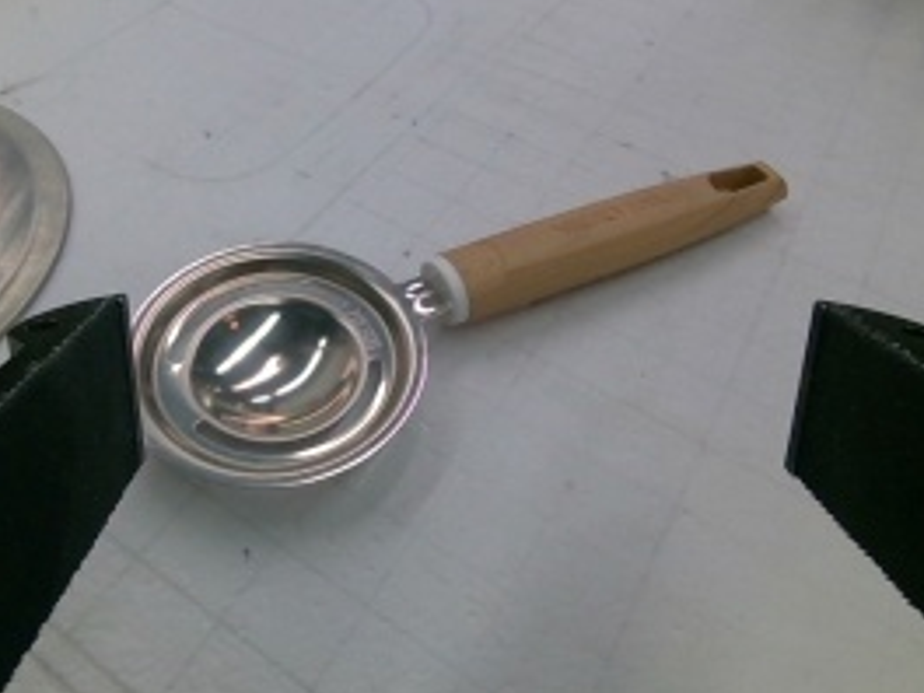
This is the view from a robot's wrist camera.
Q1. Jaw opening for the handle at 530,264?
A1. 0.020 m.

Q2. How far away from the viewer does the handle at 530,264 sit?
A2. 0.200 m.

